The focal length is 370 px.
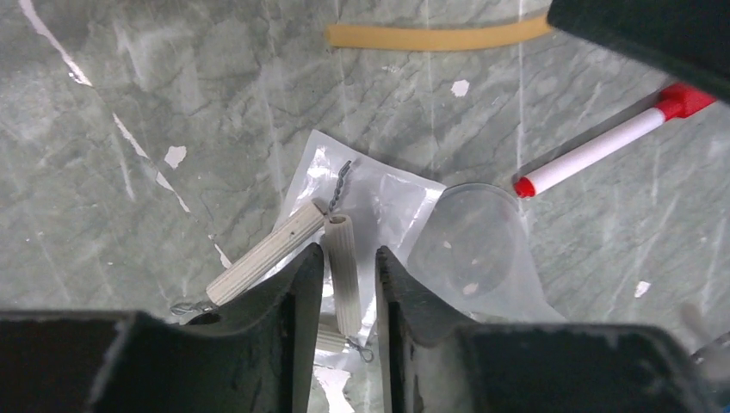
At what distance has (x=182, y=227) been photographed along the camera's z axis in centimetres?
14.3

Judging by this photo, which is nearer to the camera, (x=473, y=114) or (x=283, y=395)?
(x=283, y=395)

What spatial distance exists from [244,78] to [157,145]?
39 millimetres

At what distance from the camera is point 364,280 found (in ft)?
0.534

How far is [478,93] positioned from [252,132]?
0.298ft

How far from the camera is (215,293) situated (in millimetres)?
148

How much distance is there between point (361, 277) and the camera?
16.1 cm

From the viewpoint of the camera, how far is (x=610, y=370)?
3.1cm

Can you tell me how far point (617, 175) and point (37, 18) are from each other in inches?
9.33

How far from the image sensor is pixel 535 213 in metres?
0.175

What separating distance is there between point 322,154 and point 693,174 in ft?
0.624

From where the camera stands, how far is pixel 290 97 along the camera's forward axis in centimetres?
13.6

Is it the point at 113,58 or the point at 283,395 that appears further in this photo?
the point at 113,58

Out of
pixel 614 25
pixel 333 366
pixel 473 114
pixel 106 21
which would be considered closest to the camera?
pixel 614 25

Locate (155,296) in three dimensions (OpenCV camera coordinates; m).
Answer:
(-0.084, 0.035, 0.148)

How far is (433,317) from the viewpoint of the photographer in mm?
78

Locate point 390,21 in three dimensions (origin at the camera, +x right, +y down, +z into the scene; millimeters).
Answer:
(10, -69, 136)

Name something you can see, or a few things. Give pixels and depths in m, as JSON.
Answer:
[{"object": "yellow tube", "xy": [429, 36], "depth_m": 0.137}]
